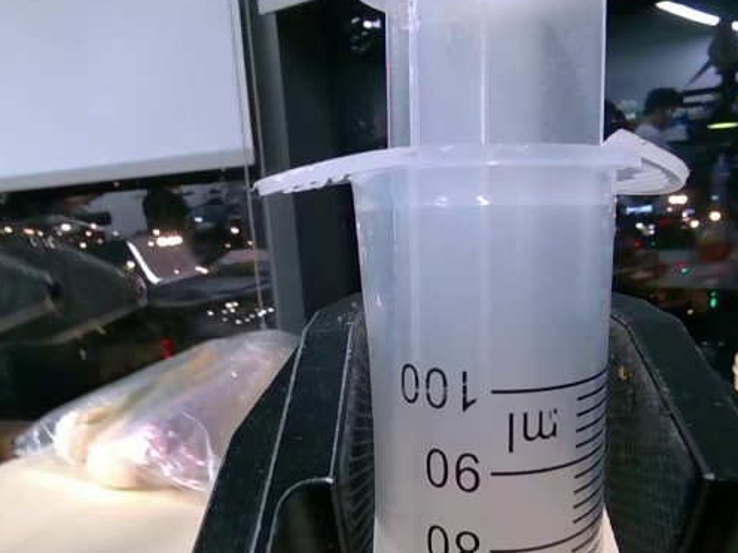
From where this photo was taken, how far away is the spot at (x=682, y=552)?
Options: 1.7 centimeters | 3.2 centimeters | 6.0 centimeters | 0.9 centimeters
6.0 centimeters
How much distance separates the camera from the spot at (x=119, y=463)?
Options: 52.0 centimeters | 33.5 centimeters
52.0 centimeters
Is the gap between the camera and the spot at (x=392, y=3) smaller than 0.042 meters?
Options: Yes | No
No
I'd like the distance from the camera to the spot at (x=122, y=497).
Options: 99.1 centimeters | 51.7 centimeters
51.7 centimeters
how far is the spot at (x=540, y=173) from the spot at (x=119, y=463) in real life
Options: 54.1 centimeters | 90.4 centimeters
54.1 centimeters
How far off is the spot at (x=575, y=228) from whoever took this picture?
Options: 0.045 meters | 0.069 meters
0.069 meters
